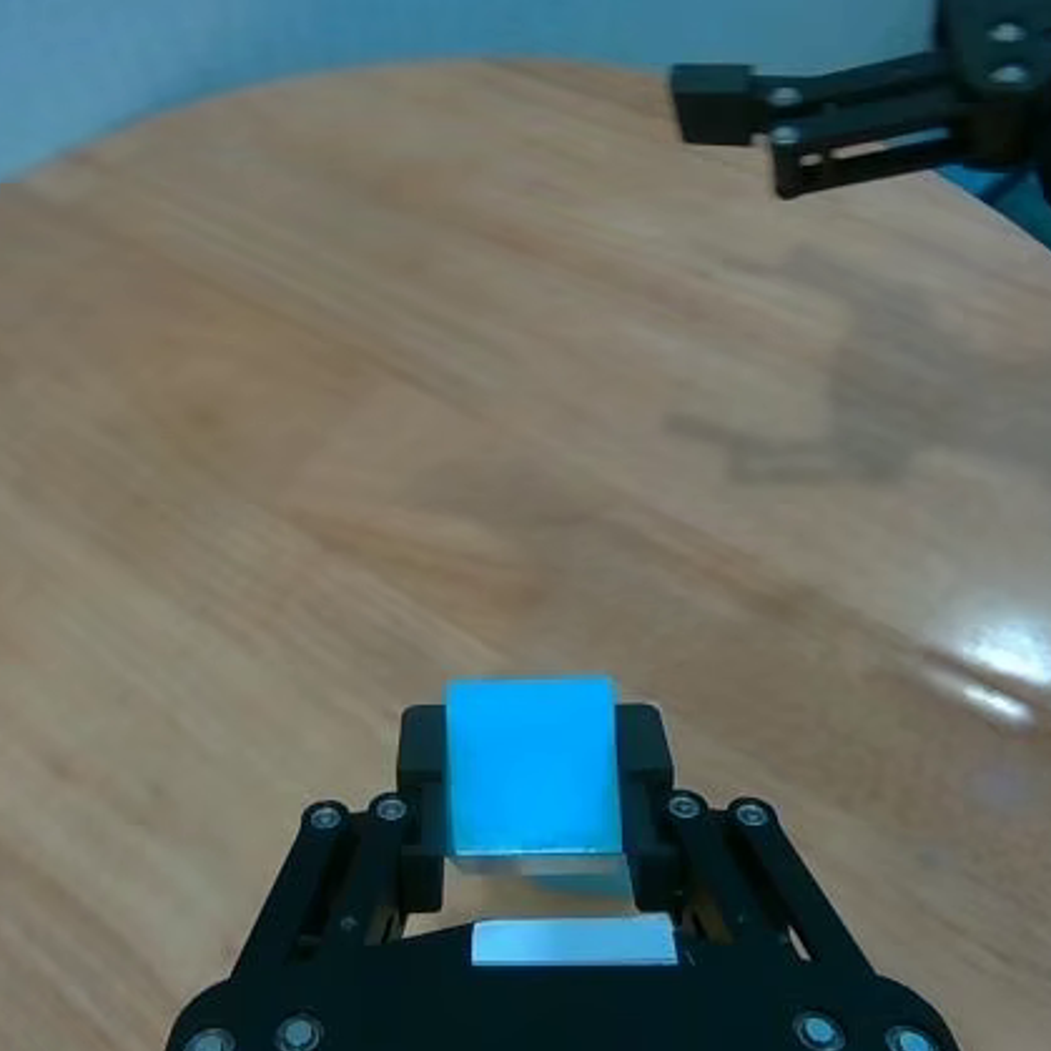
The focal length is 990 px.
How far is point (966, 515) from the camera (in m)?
0.34
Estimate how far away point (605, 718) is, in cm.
16.8
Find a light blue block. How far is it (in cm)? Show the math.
Location: (535, 788)
Endpoints: (530, 682), (536, 872)
Size in the image = √((536 - 530)² + (872 - 682)²) = 190 px
Physical size ≈ 3.1 cm
Distance from the camera = focal length · physical size / size in the image = 990 · 3.1 / 190 = 16.2 cm
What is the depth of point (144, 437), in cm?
38.5
